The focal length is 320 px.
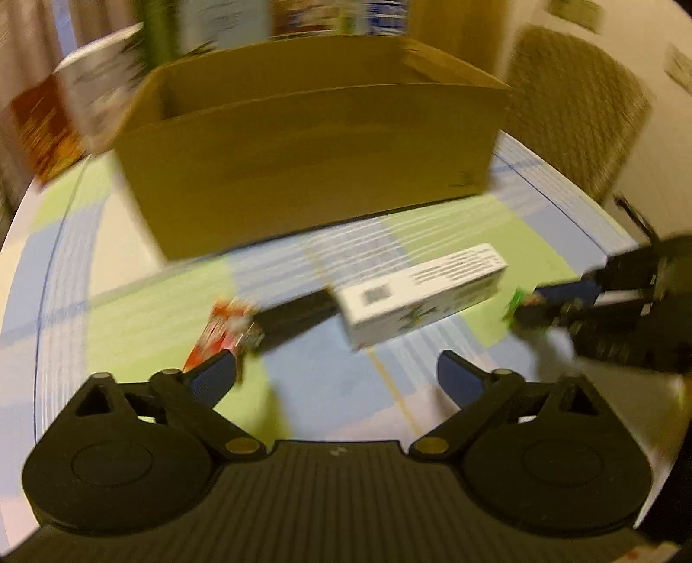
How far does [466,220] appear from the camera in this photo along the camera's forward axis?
301 mm

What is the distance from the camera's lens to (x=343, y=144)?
0.227 metres

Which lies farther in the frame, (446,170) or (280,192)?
(446,170)

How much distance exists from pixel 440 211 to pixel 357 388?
197 millimetres

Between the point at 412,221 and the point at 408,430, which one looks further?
the point at 412,221

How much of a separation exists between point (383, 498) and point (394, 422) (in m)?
0.150

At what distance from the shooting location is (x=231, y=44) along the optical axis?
386mm

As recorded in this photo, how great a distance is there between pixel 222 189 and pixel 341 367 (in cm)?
15.2

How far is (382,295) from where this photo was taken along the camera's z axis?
199 millimetres

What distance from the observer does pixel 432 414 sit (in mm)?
185

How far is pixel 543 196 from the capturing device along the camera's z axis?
33.3cm

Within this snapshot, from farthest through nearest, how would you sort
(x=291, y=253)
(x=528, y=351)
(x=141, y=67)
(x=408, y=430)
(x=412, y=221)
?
(x=141, y=67)
(x=412, y=221)
(x=291, y=253)
(x=528, y=351)
(x=408, y=430)

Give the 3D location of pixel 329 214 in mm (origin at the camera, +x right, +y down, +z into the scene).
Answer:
(-7, -52, 280)

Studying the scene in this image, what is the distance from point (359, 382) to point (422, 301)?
6.6 centimetres

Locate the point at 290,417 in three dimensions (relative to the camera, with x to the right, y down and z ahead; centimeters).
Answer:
(-2.9, 8.9, 18.6)

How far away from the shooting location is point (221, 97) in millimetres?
342

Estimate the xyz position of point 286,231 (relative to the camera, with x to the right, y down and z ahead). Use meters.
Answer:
(-0.045, -0.037, 0.279)

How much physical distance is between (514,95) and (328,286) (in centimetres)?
86.7

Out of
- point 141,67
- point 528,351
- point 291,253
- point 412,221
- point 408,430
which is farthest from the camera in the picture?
point 141,67

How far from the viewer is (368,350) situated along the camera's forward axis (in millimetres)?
216

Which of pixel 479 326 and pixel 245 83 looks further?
pixel 245 83

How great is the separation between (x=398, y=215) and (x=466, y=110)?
120 millimetres

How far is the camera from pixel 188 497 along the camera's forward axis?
0.042m
